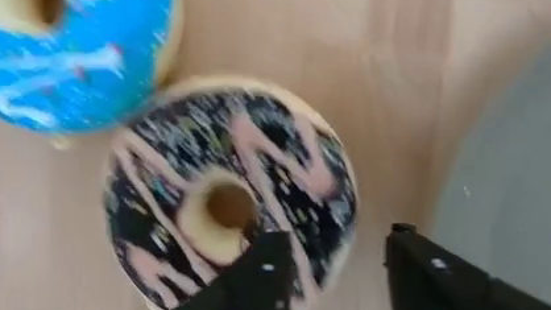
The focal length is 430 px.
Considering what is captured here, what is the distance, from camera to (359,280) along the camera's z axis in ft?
0.51

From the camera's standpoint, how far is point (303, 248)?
0.412 ft

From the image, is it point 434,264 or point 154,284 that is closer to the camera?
point 434,264

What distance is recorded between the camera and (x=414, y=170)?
0.15 metres

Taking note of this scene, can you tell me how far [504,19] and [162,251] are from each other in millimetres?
132

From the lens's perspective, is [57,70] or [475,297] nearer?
[475,297]

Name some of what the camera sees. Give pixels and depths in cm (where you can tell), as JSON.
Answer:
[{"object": "ring", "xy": [315, 224]}, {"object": "blue donut", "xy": [99, 13], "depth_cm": 12.6}, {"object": "sprinkled chocolate donut", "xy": [158, 213], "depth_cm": 13.3}]

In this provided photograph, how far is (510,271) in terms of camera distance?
0.14m

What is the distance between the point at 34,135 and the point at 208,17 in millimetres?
82

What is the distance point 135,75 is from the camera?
0.13 metres

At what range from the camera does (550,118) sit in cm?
13.2

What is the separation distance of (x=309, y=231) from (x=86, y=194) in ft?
0.31

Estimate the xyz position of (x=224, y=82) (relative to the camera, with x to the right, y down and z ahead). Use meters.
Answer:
(-0.015, -0.022, 0.129)

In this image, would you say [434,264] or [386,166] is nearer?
[434,264]

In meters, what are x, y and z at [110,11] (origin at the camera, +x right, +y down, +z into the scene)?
(-0.047, -0.041, 0.126)

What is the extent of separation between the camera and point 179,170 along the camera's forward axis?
130 mm

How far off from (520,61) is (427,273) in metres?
0.09

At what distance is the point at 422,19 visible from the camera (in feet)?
0.46
